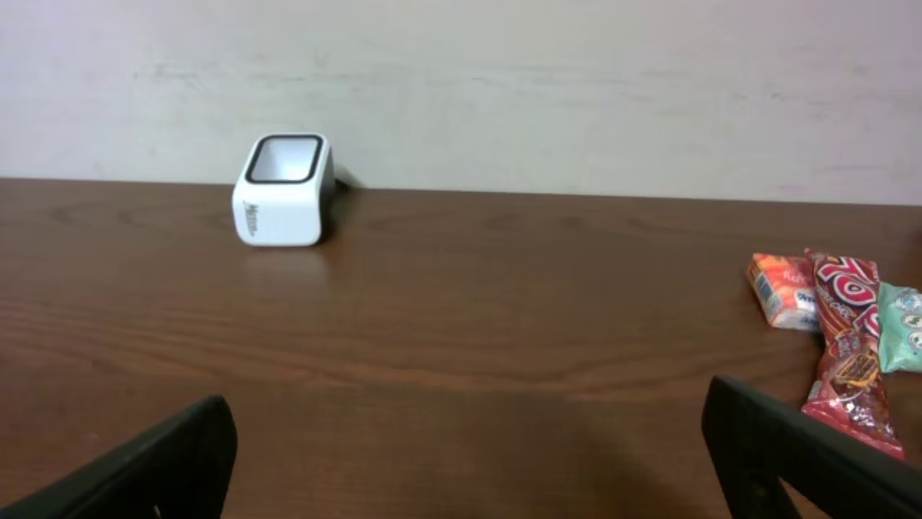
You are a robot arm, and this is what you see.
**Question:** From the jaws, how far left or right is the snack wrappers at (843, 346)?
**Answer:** 10.7in to the right

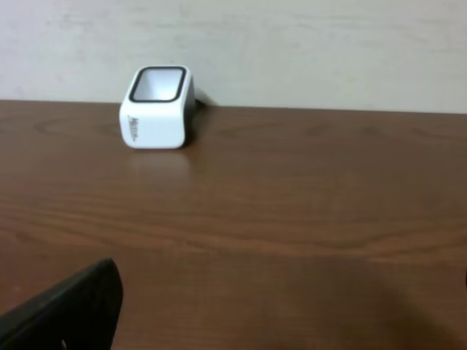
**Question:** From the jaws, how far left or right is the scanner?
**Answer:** 6.7in to the left

